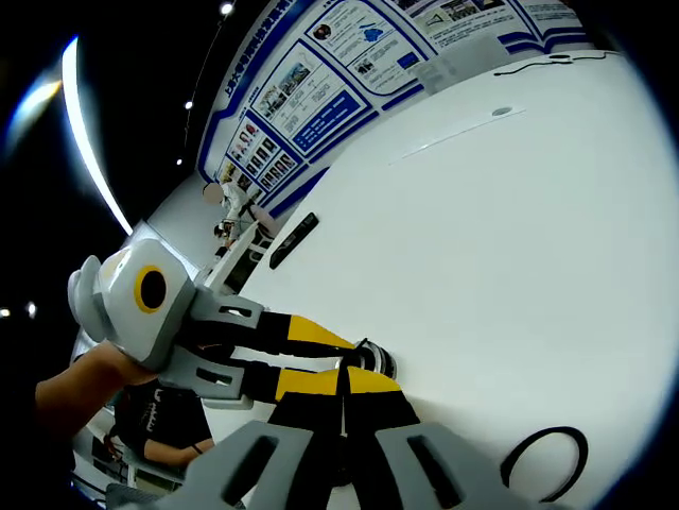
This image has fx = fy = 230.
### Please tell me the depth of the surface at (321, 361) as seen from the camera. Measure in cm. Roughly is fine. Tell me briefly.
Measured from the camera, the surface at (321, 361) is 19 centimeters away.

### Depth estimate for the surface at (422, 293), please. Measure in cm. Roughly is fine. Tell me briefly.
The surface at (422, 293) has a depth from the camera of 17 centimeters.

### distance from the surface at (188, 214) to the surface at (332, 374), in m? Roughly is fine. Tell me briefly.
Taking depth into account, the surface at (188, 214) and the surface at (332, 374) are 4.52 meters apart.

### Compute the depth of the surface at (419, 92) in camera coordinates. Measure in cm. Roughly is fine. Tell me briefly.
The estimated depth of the surface at (419, 92) from the camera is 150 centimeters.

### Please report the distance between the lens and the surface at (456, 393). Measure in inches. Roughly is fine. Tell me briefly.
The camera sees the surface at (456, 393) at a depth of 4 inches.

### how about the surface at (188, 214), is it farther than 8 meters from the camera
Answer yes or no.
No

